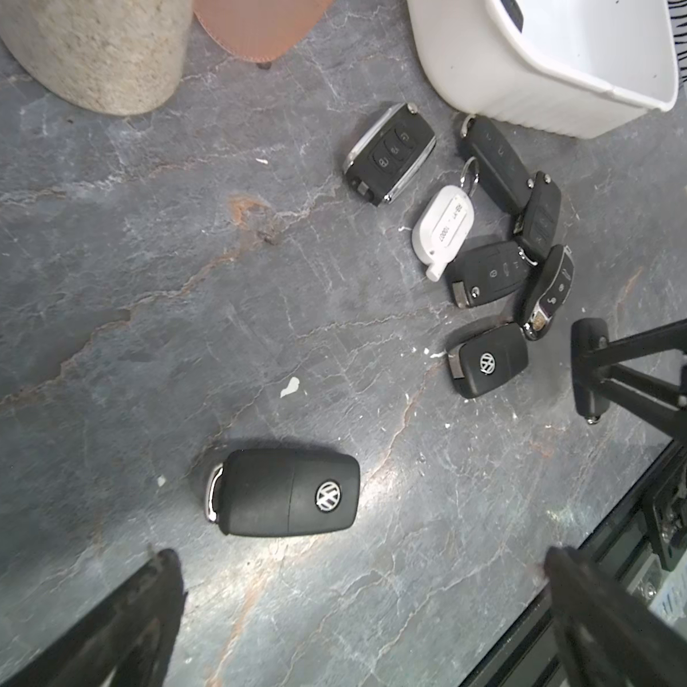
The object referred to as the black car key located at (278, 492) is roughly 7 centimeters long.
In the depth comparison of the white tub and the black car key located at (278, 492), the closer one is the black car key.
